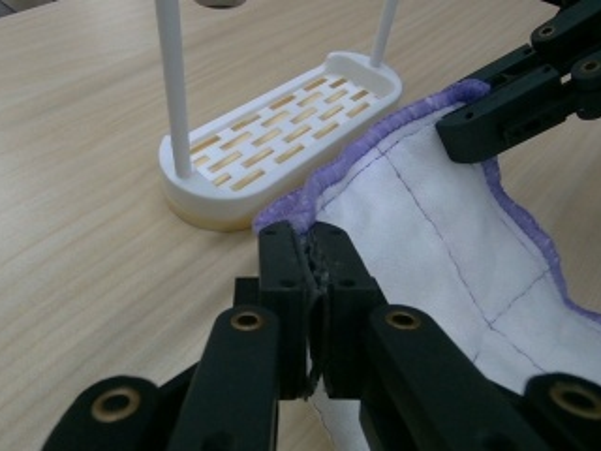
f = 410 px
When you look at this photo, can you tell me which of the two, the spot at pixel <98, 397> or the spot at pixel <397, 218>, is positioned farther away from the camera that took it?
The spot at pixel <397, 218>
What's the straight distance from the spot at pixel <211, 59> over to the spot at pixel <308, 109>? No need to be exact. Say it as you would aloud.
One hundred millimetres
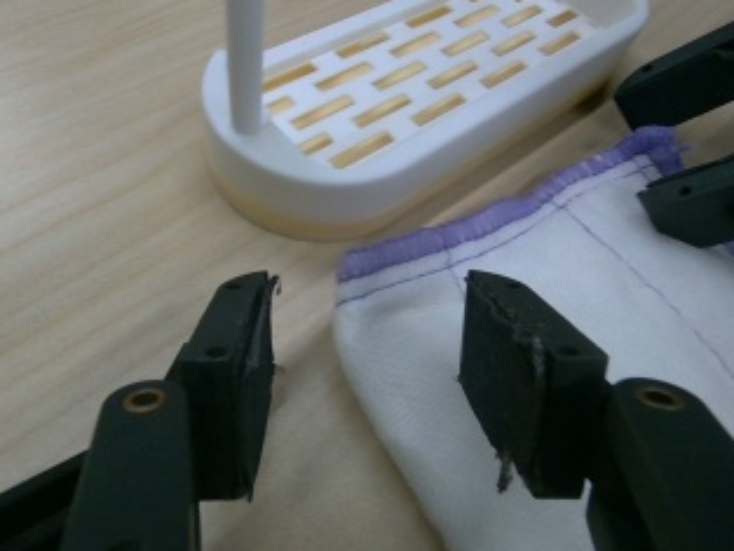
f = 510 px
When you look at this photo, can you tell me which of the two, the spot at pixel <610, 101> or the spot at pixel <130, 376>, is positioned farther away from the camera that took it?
The spot at pixel <610, 101>
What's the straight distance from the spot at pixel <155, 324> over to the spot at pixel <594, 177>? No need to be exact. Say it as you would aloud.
One hundred thirty-five millimetres
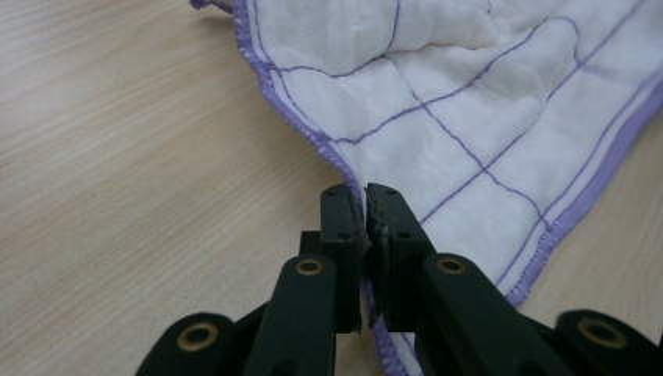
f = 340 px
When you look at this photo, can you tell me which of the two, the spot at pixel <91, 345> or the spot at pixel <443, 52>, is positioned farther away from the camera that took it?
The spot at pixel <443, 52>
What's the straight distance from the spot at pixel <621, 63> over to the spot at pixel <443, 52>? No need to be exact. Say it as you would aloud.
One hundred seventeen millimetres
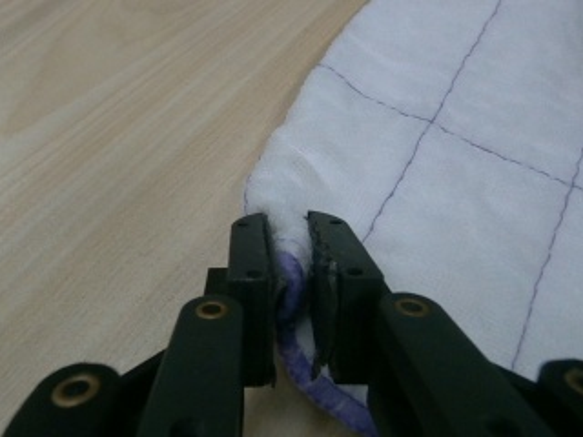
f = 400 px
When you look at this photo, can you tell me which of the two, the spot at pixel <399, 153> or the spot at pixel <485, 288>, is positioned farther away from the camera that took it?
The spot at pixel <399, 153>
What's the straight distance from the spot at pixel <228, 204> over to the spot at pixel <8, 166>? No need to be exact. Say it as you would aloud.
Seventy-five millimetres
